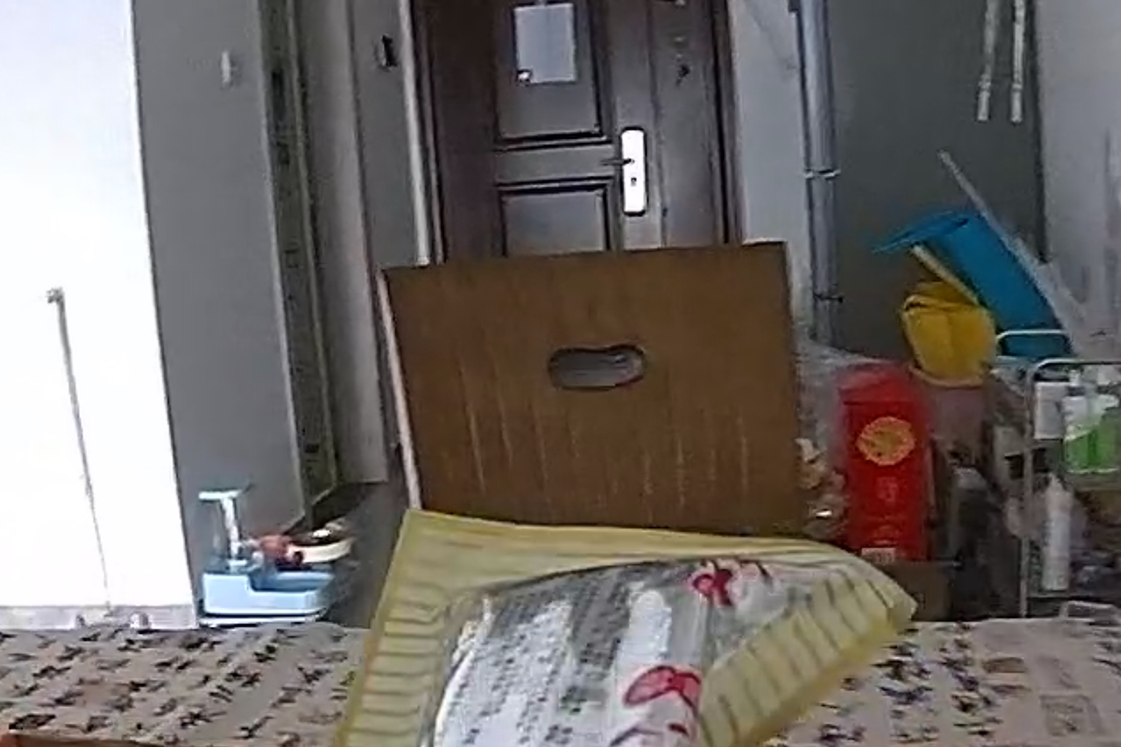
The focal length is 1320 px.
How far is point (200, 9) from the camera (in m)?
2.961
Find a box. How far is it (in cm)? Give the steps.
Pixel: (564, 384)
Edges: (401, 412), (795, 388)
Size in pixels = √((795 − 401)² + (412 − 388)²) = 395 px
Actual size ≈ 37.6 cm
Depth = focal length × actual size ÷ size in pixels = 1320 × 37.6 ÷ 395 = 125.7 cm
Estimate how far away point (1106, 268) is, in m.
2.309
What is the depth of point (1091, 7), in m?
2.203
